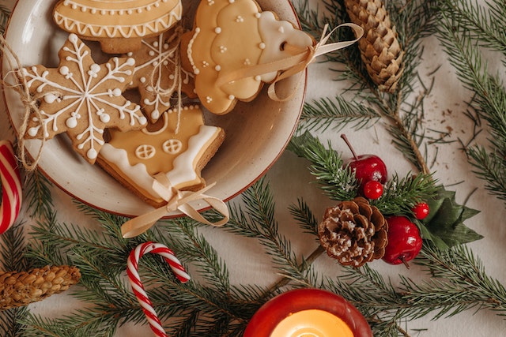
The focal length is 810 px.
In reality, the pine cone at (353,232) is 0.046 metres wide.
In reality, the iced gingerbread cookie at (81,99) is 0.085 metres wide.
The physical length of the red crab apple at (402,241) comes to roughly 0.032 metres.
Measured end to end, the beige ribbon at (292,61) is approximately 0.098 metres.
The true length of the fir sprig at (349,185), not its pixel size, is 0.100 metres.
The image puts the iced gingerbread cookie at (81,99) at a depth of 0.523 metres.
